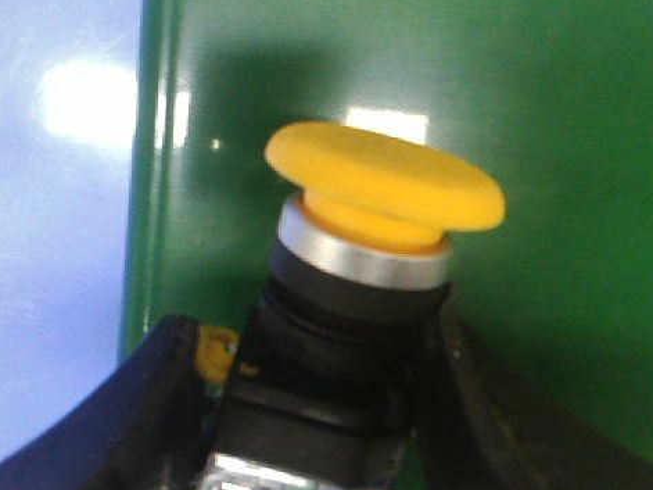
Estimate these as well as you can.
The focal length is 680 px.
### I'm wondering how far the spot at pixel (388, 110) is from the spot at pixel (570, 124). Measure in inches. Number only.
1.6

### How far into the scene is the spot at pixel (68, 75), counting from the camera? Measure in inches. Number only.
8.0

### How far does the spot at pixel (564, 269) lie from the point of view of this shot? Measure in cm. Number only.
16.0

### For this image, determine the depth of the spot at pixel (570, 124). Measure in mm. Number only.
154

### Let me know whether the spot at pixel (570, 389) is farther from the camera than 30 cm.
no

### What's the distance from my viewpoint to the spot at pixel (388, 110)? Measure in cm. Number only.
15.1

